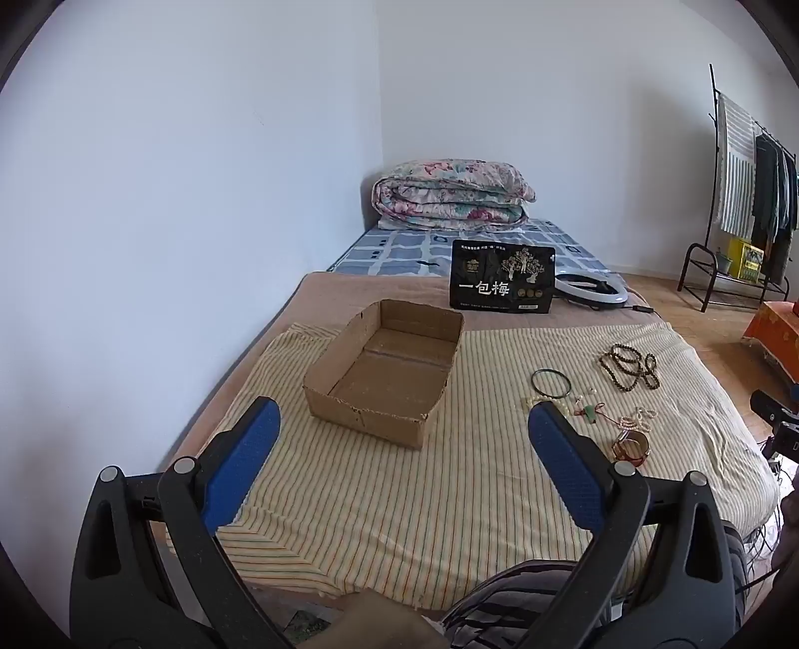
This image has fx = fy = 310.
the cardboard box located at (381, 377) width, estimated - 18.5 cm
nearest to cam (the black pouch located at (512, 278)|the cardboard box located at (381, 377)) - the cardboard box
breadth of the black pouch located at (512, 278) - 14.6 cm
